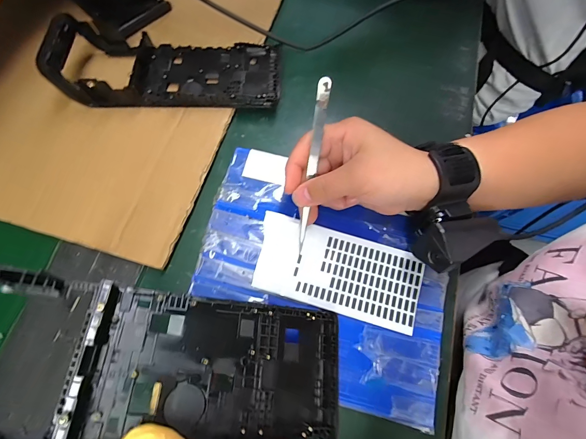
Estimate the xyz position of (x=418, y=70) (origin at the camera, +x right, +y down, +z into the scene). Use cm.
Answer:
(14.4, -17.3, 34.8)

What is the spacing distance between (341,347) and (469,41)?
0.382 meters

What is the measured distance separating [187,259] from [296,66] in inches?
9.13

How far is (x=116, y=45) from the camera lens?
31.8cm

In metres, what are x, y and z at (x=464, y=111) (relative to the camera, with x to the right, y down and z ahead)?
(0.187, -0.118, 0.331)

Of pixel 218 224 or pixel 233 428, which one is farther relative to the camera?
pixel 218 224

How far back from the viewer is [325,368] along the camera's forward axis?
19.8 cm

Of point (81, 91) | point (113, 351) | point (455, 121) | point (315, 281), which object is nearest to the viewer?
point (113, 351)

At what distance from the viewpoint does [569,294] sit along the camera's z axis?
0.193m

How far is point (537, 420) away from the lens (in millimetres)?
168

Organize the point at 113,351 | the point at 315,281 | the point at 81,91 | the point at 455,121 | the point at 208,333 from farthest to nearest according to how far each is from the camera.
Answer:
the point at 455,121
the point at 81,91
the point at 315,281
the point at 208,333
the point at 113,351

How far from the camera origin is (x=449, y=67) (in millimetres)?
352

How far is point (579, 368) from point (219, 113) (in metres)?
0.329

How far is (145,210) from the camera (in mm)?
262

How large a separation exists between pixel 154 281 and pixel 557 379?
27.9 centimetres

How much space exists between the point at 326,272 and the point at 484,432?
13.9 cm

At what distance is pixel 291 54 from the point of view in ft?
1.045

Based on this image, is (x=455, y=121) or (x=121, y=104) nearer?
(x=121, y=104)

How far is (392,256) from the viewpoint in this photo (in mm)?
256

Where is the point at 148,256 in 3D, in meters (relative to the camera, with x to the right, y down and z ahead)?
(-0.120, 0.031, 0.243)

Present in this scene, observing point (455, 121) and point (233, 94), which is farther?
point (455, 121)

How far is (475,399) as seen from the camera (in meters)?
0.200

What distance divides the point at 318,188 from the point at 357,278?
8.4 centimetres
